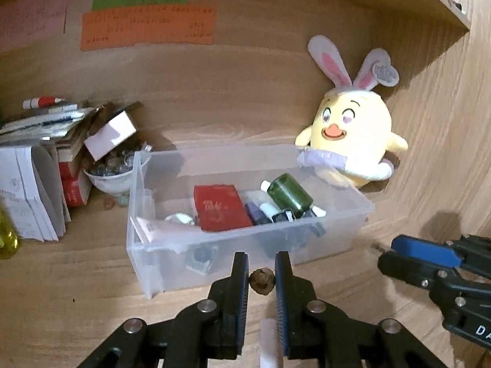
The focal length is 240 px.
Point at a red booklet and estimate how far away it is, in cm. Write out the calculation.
Pixel: (220, 207)
Endpoints: (196, 210), (241, 202)
Apparent size = sqrt((241 - 196)**2 + (210 - 202)**2) = 46 px
Physical size ~ 5.5 cm
Depth = focal length * physical size / apparent size = 240 * 5.5 / 46 = 28.7 cm
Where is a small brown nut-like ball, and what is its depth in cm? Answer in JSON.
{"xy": [262, 278], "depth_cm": 12.4}
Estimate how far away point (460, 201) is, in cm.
29.1
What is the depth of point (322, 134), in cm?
39.3
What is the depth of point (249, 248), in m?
0.219
